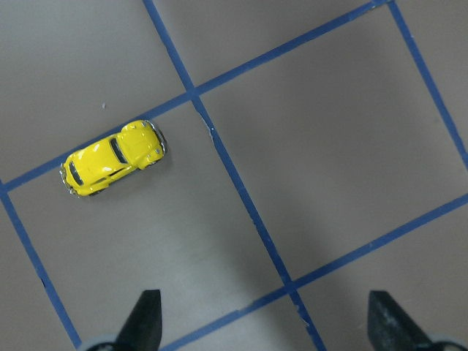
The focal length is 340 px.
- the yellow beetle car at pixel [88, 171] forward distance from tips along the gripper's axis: 0.196 m.
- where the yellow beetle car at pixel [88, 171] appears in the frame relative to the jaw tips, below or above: Above.
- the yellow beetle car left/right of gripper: Left.
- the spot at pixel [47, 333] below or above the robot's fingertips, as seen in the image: Below.
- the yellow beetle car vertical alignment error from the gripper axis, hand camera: 0.043 m up.
